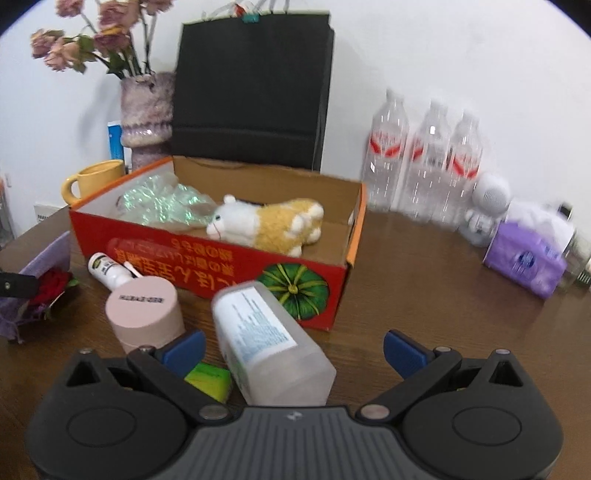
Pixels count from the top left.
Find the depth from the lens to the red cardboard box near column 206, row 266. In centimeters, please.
approximately 22.6 cm

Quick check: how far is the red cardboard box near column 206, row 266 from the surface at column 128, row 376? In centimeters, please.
approximately 15.9 cm

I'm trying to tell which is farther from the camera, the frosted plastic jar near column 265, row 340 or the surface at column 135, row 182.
the surface at column 135, row 182

